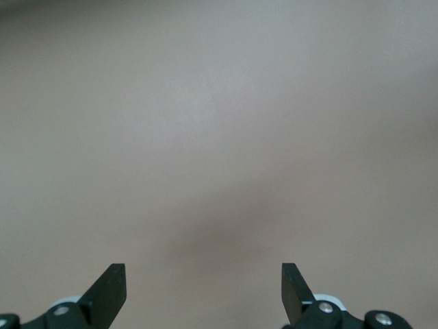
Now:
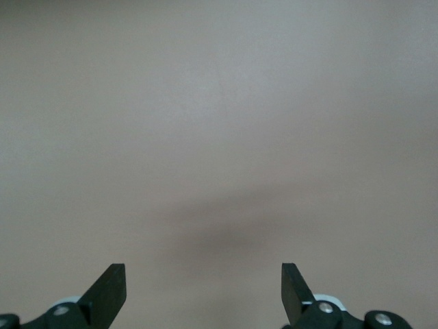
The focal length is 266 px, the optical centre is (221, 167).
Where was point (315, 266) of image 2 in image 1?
[330, 268]
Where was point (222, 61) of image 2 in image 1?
[212, 77]
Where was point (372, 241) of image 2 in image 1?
[382, 234]
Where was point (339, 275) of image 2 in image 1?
[355, 272]
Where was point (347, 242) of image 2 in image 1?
[358, 239]
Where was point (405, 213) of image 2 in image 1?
[410, 202]
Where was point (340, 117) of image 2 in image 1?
[334, 117]
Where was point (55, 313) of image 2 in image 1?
on the gripper
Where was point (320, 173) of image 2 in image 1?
[323, 175]
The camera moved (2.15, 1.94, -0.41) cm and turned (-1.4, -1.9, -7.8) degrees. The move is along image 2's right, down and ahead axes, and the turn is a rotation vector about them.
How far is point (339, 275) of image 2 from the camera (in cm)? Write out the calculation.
In image 1: (355, 272)
Lens distortion: small
With the camera's turn undone = (355, 272) rotated by (1.4, 1.9, 7.8) degrees = (350, 284)
Shift in x = 350 - 339 = 11 px
Pixels from centre = 350 - 221 = 129 px
Depth = (focal length * move right - pixels from centre * move ahead) / shift = (266 * 2.15 - 129 * (-0.41)) / 11 = (571.9 - (-52.89)) / 11 = 624.79 / 11 = 56.8 cm
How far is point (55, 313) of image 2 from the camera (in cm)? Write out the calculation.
In image 1: it moves with the camera, so can't triangulate
Estimated depth: about 10.2 cm
